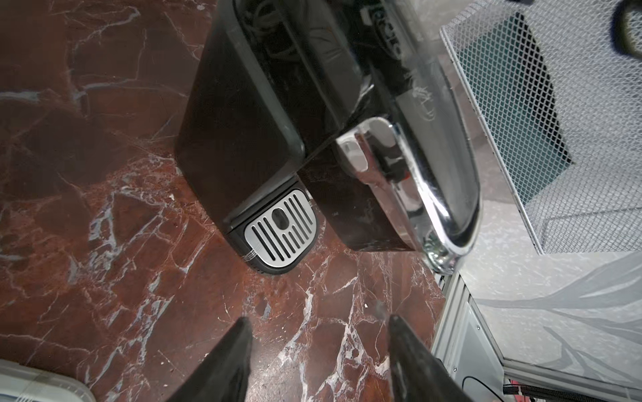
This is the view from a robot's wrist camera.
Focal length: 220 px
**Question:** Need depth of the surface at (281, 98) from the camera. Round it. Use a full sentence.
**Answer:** The distance from the camera to the surface at (281, 98) is 0.12 metres.

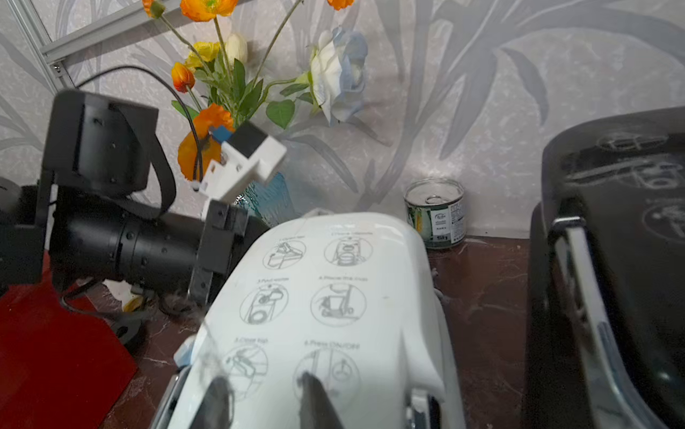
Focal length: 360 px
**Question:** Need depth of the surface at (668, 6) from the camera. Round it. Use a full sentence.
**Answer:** The distance from the camera to the surface at (668, 6) is 0.40 metres.

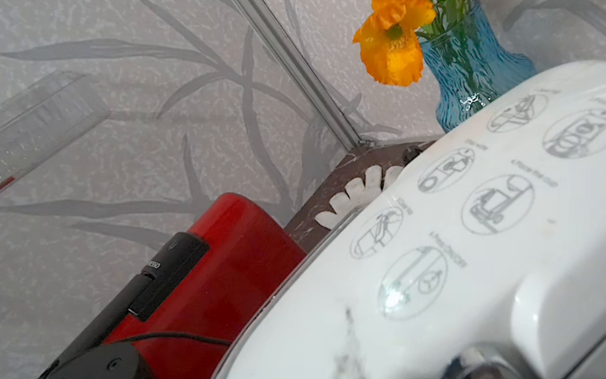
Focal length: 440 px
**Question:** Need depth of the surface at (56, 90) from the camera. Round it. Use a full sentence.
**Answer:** The distance from the camera to the surface at (56, 90) is 0.75 metres.

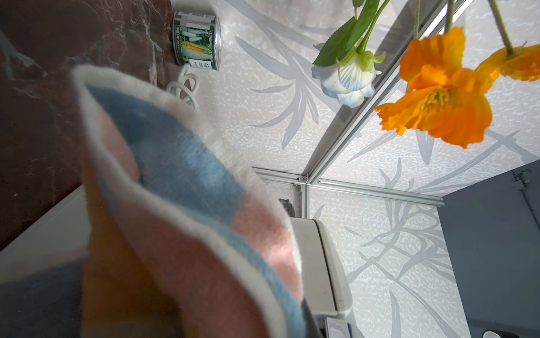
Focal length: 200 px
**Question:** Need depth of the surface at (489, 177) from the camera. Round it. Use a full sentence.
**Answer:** The distance from the camera to the surface at (489, 177) is 0.71 metres.

